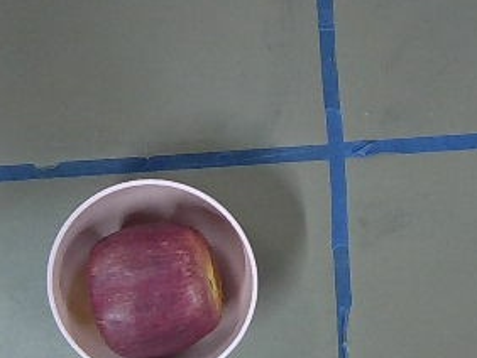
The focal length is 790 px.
**What depth does the camera see the apple at?
[A] 152 cm
[B] 82 cm
[C] 283 cm
[D] 44 cm**
D

**10 cm: is the apple wider than that?
[A] Yes
[B] No**
B

